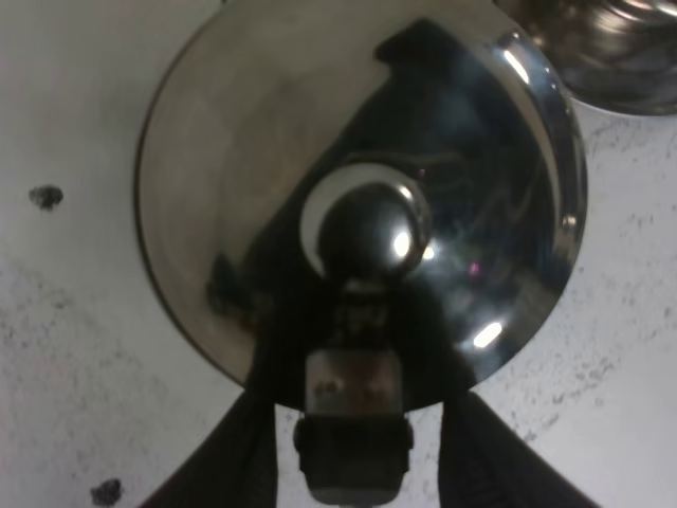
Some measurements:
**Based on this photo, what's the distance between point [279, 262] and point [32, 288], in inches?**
5 inches

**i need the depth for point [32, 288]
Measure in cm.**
20 centimetres from the camera.

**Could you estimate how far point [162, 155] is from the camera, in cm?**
That's 11 centimetres.

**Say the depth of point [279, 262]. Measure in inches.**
Roughly 4 inches.

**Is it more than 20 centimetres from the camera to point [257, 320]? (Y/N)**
N

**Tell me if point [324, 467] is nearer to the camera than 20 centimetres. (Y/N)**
Y

